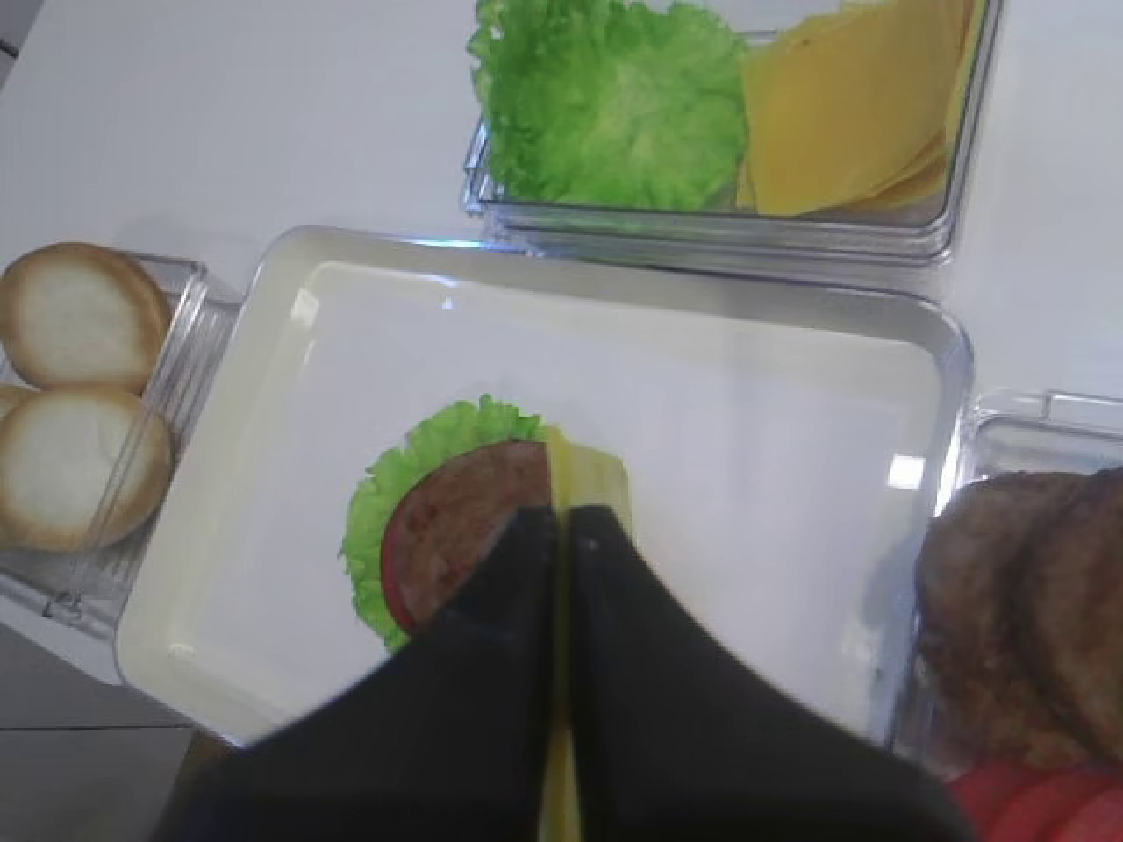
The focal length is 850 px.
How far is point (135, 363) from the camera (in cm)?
49.0
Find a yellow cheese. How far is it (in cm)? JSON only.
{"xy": [848, 95], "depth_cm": 33.3}
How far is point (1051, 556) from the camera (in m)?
0.241
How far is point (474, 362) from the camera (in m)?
0.424
